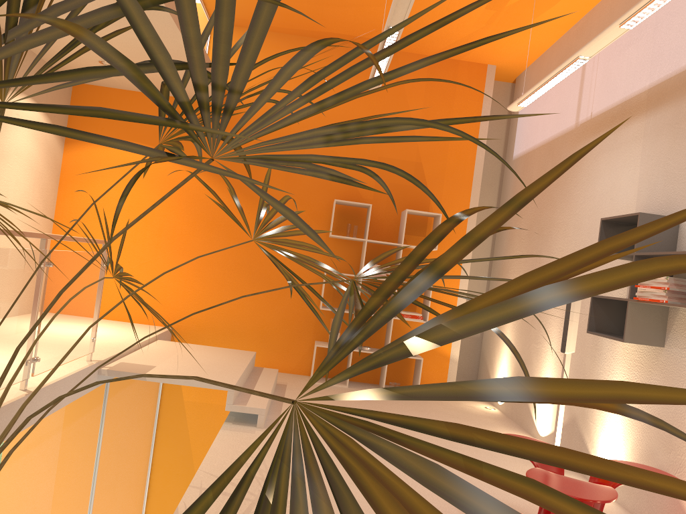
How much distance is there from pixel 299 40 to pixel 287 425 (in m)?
6.67

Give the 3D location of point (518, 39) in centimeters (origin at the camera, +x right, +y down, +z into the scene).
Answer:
(180, -225, 612)

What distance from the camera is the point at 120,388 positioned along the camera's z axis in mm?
5184

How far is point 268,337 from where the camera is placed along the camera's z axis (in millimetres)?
6760

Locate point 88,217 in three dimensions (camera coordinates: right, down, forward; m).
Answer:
(-2.85, -0.45, 6.67)

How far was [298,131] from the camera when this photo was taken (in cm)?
680

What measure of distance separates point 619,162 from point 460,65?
2998 millimetres

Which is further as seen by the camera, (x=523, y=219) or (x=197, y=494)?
(x=523, y=219)

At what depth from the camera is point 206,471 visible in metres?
3.46

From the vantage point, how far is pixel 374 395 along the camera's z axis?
71cm

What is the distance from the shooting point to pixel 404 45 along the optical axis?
0.90 meters

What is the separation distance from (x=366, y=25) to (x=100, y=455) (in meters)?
4.86

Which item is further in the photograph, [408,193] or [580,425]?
[408,193]

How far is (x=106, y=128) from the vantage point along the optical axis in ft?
22.0

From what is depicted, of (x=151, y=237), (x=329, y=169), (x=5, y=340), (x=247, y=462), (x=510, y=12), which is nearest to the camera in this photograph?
(x=329, y=169)

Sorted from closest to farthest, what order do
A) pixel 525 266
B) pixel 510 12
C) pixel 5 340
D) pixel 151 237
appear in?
pixel 5 340 → pixel 510 12 → pixel 525 266 → pixel 151 237

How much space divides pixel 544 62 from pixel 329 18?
7.64 feet

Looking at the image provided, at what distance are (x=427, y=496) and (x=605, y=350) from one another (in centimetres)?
174

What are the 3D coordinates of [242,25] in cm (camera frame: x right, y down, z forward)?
(-114, -262, 673)

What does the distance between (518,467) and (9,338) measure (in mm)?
3447

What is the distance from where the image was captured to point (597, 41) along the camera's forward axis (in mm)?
3539

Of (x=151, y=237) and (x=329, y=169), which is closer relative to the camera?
(x=329, y=169)

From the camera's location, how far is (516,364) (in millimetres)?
5954
